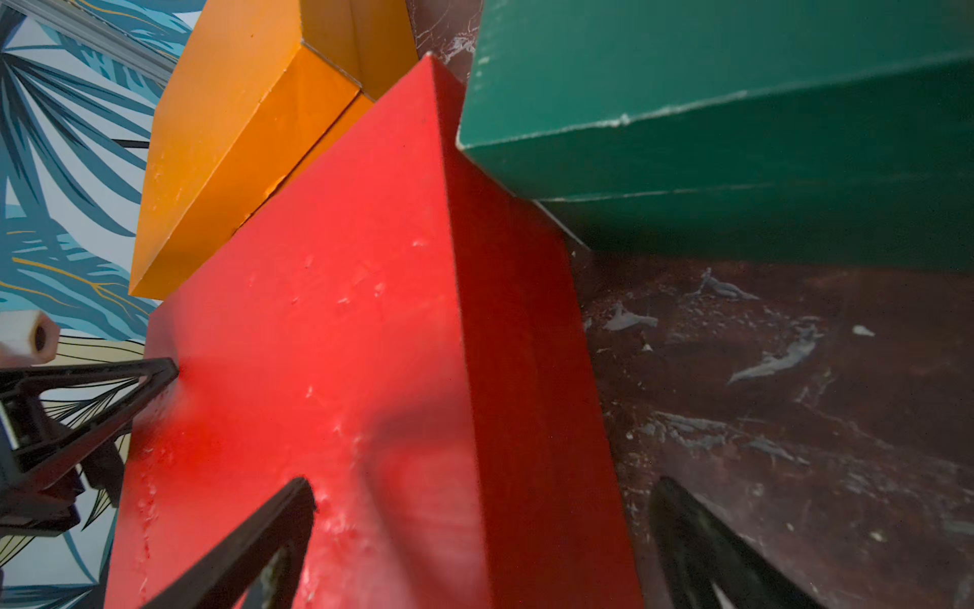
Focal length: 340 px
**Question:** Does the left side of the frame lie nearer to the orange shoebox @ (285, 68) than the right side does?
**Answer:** yes

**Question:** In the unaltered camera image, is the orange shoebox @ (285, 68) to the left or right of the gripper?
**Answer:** left

